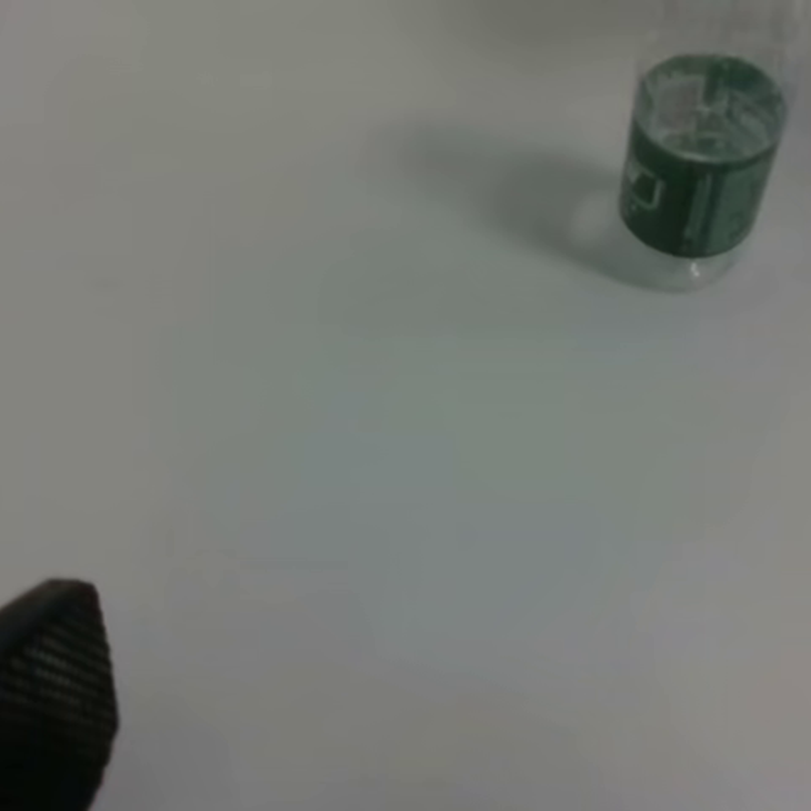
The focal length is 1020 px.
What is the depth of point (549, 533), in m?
0.354
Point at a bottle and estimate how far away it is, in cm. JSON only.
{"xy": [720, 58], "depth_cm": 35.0}
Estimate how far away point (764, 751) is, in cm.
31.0
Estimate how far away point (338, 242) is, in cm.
43.1
